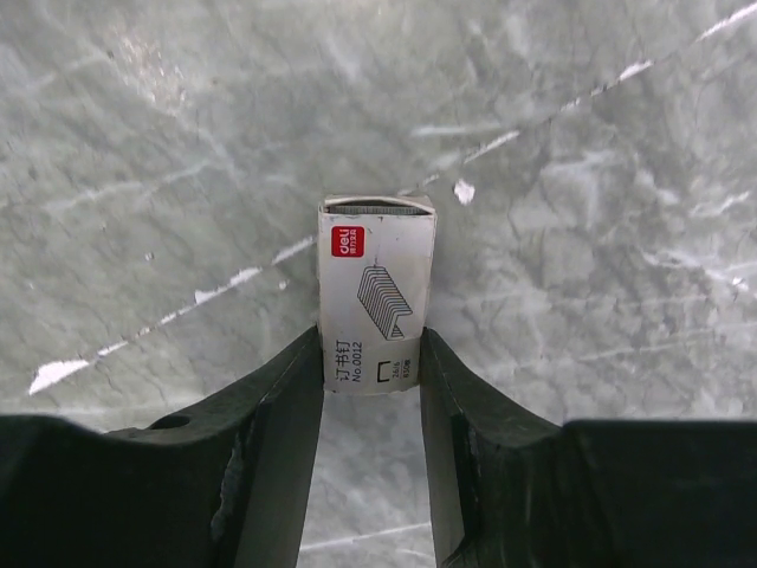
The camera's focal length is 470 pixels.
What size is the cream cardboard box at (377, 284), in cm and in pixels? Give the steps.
Actual size ~ 5.8 cm
Edge pixels: (377, 197), (377, 393)
Size in pixels = 393 - 197 = 196 px
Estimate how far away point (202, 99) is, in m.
0.119
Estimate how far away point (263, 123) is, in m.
0.123
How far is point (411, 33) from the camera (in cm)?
11.8
